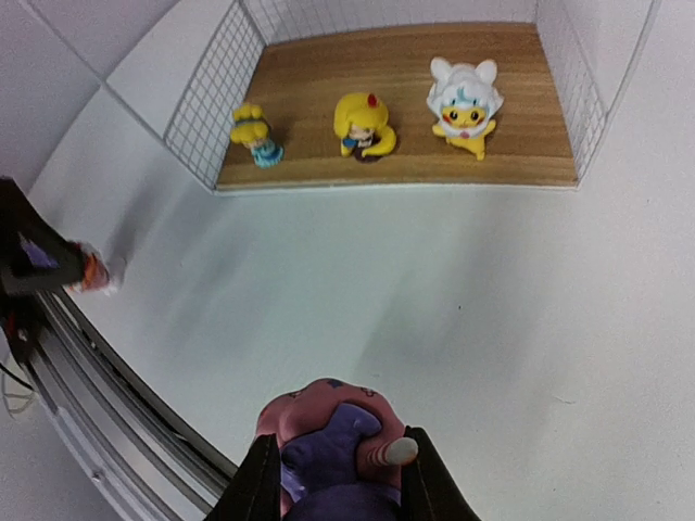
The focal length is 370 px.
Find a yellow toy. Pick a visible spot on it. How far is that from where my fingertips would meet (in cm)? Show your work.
Where the fingertips would meet: pixel (337, 451), depth ≈ 9.3 cm
Yellow toy: pixel (361, 124), depth ≈ 22.7 cm
Forward = object depth − fingertip depth = 22.7 − 9.3 = 13.4 cm
Right of the fingertips ≈ 1.4 cm
Down from the fingertips ≈ -14.0 cm
Distance = √(forward² + right² + down²) = √(13.4² + 1.4² + (-14.0)²) = 19.4 cm
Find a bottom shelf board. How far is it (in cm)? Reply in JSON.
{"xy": [302, 76], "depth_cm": 32.8}
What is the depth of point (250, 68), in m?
0.346
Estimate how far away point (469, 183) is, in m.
0.253
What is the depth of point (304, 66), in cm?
33.3
